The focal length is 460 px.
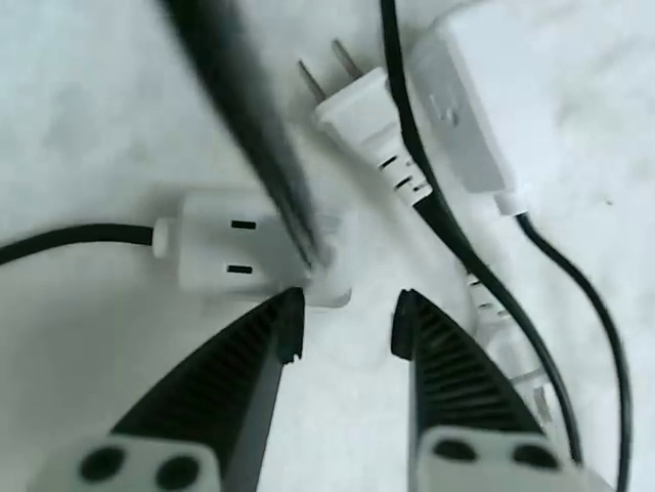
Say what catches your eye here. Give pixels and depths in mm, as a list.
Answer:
- table [83, 103]: 136 mm
- outlet socket [230, 255]: 137 mm

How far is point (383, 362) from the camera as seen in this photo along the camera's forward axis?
0.147 metres

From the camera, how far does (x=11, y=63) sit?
0.134 metres

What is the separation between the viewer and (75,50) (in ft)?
0.444

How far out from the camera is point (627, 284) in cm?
14.9

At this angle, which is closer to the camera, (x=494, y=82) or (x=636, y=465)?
(x=494, y=82)

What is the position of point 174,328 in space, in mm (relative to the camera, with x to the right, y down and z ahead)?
(-50, 25, 142)

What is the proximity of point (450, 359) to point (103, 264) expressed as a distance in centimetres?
10.4

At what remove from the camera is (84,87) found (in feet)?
0.447

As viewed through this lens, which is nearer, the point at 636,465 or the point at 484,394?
the point at 484,394

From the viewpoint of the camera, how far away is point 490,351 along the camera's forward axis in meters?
0.136

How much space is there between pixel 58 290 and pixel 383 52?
12.1 cm

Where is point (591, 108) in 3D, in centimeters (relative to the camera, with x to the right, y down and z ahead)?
(7.9, -4.3, 14.5)

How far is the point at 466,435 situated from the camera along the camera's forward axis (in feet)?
0.261

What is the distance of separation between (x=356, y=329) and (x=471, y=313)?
3.7 centimetres

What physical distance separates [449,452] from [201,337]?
0.090 metres

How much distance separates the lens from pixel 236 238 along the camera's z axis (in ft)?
0.448
